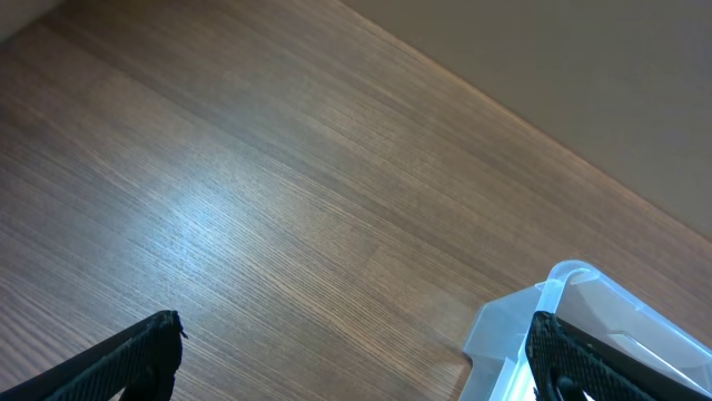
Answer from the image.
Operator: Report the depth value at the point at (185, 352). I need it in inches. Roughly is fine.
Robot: 13in.
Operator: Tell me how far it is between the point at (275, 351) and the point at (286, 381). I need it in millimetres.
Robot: 29mm.
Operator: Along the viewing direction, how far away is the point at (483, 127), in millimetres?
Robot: 487mm.
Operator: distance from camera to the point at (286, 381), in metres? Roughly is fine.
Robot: 0.33m.
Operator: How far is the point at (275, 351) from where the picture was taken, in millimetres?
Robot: 341mm.
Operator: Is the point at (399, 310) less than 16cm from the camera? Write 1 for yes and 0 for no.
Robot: 0
